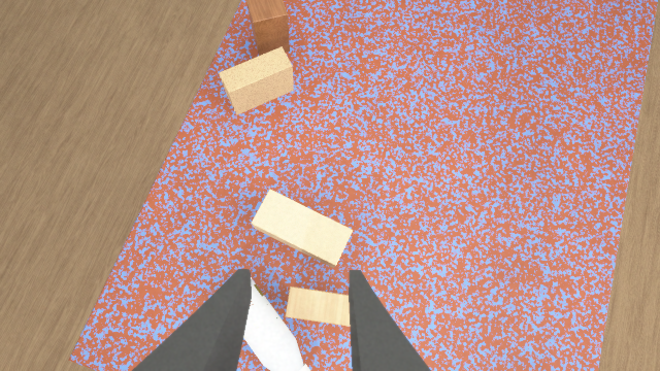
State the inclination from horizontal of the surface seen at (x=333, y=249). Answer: 0°
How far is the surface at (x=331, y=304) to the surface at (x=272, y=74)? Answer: 0.282 m
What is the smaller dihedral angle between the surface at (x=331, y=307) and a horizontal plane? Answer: 0°
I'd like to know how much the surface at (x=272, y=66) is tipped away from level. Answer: 1°
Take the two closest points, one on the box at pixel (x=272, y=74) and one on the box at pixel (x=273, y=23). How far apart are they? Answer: 0.030 m
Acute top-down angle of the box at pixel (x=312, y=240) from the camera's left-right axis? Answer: 26°
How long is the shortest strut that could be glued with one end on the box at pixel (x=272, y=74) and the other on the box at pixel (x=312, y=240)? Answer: 0.121 m
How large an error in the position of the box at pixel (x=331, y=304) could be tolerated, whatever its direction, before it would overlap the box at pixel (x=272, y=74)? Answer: 0.236 m
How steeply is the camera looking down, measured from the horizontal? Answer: 75°
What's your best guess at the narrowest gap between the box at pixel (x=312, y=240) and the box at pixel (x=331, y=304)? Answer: 0.031 m
